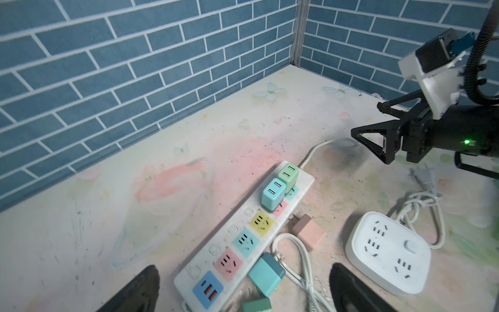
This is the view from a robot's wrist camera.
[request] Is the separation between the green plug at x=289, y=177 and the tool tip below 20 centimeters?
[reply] nope
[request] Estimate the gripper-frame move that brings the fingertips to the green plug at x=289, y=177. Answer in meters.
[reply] right: 0.087 meters, down: 0.063 meters, forward: 0.211 meters
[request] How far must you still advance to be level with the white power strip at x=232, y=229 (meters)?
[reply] 0.173 meters
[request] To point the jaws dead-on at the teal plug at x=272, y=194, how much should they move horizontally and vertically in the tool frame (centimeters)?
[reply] right: 5.3 centimeters, down: 7.8 centimeters
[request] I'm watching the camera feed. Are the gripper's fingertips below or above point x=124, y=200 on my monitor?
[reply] below
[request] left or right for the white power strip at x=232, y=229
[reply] left
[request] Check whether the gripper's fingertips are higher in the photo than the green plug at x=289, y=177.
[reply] nope
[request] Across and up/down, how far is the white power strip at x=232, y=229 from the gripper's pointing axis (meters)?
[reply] left: 0.016 meters, down: 0.139 meters
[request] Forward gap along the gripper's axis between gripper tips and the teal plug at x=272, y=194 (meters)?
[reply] 0.184 meters
